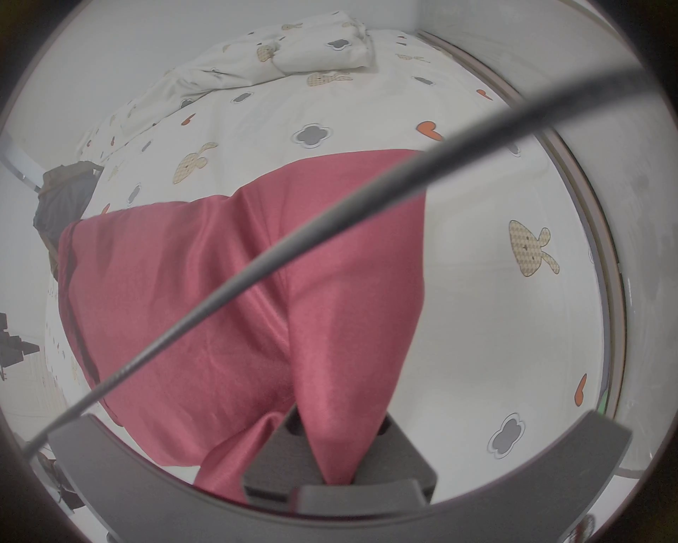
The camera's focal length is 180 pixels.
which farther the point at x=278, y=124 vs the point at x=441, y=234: The point at x=278, y=124
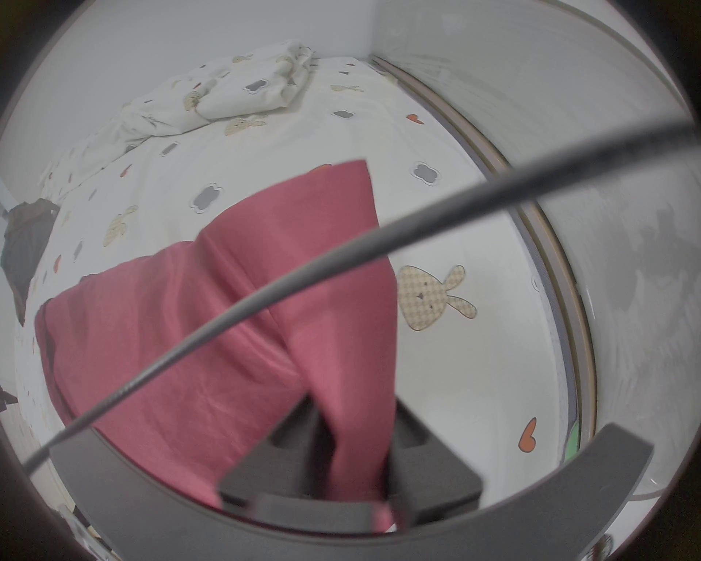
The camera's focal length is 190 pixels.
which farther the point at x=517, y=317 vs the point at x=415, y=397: The point at x=517, y=317
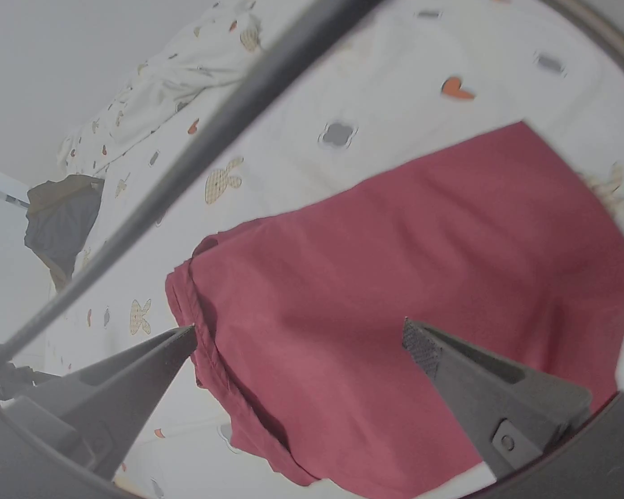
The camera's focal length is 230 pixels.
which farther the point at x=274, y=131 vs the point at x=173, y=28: The point at x=173, y=28
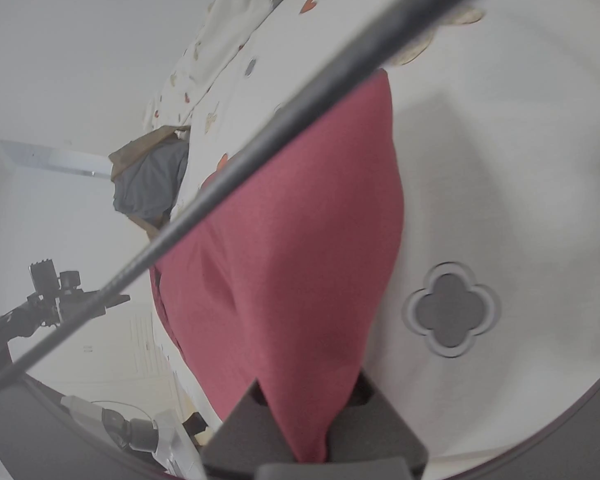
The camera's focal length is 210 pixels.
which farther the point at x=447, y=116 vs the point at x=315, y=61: The point at x=315, y=61
